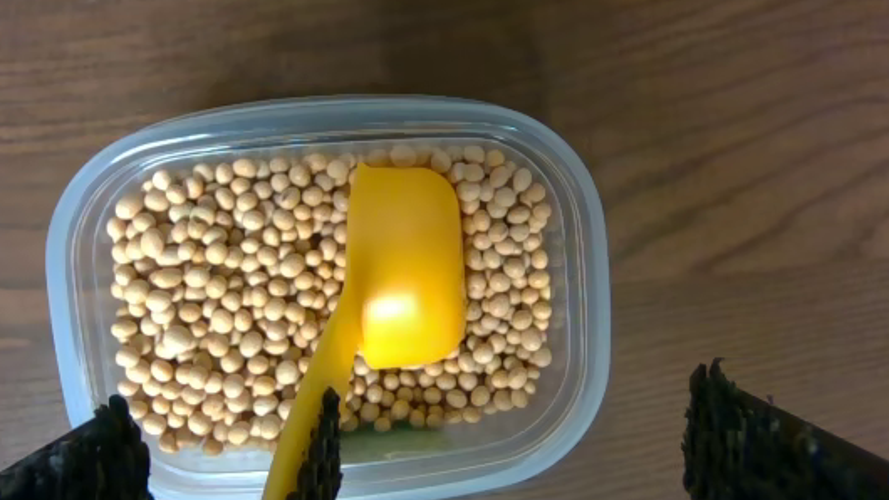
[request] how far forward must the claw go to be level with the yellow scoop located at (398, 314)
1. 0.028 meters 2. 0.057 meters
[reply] 2
